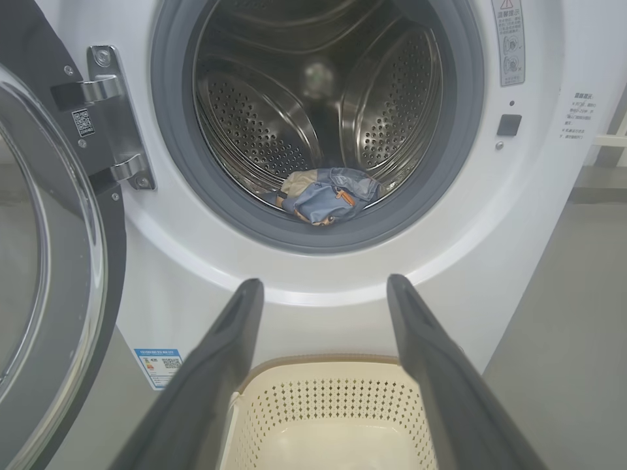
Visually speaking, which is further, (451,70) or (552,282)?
(552,282)

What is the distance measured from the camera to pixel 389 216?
397 mm

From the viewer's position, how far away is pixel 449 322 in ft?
1.53

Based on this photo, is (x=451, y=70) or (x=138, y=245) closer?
(x=451, y=70)

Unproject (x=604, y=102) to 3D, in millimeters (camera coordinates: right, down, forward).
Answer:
(298, -137, 305)

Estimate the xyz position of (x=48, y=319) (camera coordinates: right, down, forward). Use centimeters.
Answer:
(-20.1, 6.4, 24.7)

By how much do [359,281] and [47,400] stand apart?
0.34m

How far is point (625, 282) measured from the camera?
797 mm

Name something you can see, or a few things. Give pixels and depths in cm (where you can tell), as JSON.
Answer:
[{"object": "open door", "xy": [1, 248]}, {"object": "basket", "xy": [334, 418], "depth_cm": 51.1}]

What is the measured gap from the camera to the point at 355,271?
438 millimetres

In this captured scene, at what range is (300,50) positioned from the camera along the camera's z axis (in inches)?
23.92

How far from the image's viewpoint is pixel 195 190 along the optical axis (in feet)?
1.25

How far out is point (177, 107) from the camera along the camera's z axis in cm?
33.4

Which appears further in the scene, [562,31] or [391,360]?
[391,360]

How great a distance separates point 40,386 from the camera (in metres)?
0.21

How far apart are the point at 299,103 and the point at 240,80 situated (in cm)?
12.4

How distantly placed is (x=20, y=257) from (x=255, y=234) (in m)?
0.22

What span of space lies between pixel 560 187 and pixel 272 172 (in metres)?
0.56
